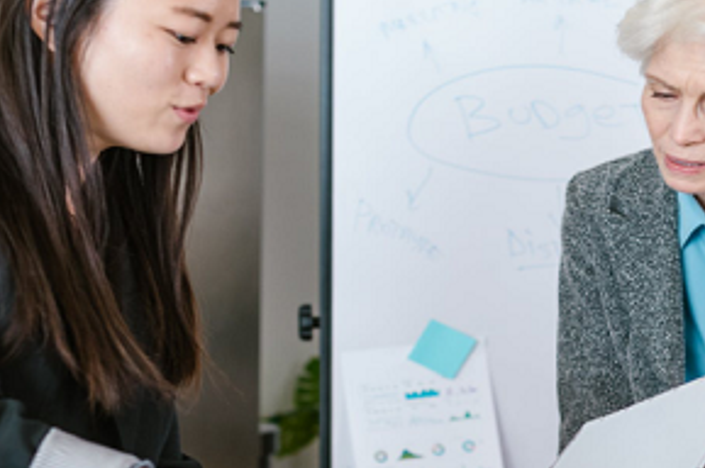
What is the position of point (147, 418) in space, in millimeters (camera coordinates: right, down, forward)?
(-190, 171, 1283)

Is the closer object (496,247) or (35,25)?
(35,25)

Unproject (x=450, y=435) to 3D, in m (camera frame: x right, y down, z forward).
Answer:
(0.17, 0.34, 2.33)

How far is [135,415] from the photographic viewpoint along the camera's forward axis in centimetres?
125

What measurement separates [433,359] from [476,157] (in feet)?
1.23

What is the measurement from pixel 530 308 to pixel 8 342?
1.45 m

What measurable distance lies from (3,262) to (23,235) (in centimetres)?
3

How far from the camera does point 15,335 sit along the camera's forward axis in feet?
3.65

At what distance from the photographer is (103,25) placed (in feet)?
3.90

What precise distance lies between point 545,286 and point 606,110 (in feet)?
1.10

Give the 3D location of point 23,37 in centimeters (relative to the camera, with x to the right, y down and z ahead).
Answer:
(-28, -16, 119)

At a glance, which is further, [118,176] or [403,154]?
[403,154]

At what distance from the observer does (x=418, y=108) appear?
2453 millimetres

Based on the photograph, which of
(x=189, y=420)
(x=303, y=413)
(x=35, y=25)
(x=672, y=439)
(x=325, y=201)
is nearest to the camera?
(x=672, y=439)

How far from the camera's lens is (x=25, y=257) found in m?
1.12

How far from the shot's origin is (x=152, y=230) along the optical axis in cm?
138

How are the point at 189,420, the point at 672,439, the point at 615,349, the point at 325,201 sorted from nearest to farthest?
1. the point at 672,439
2. the point at 615,349
3. the point at 325,201
4. the point at 189,420

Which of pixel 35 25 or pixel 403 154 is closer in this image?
pixel 35 25

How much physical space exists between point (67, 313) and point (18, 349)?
2.1 inches

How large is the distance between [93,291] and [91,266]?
0.02 m

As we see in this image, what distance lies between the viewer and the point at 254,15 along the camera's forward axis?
347 cm

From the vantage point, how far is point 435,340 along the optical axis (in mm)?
2381

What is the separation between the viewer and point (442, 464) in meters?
2.32
